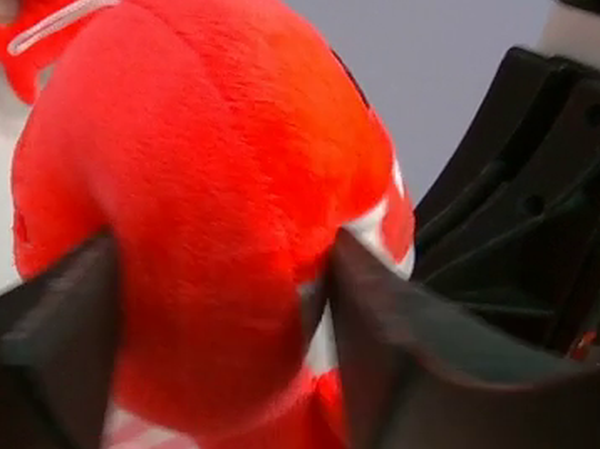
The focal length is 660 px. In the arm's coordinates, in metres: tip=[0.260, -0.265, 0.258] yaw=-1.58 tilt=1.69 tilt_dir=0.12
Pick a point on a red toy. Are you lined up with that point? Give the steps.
Red toy: pixel (201, 128)
Going straight down, the gripper lands at: (226, 238)
Offset right in the image ≈ -0.028 m
Offset up in the image ≈ -0.003 m
Image right, in the arm's axes = (cos(yaw), sin(yaw)) = (cos(-1.58), sin(-1.58)) = (-0.009, -1.000)
Image up, in the arm's axes = (-sin(yaw), cos(yaw)) = (1.000, -0.009)
Move = offset right · image right + offset up · image up = -0.028 · (-0.009, -1.000) + (-0.003) · (1.000, -0.009) = (-0.003, 0.028) m
New position = tip + move = (0.260, -0.265) + (-0.003, 0.028) = (0.257, -0.237) m
Length of the move = √((-0.003)² + 0.028²) = 0.028 m
Lined up (within 0.02 m)? 0.028 ≥ 0.02, so no
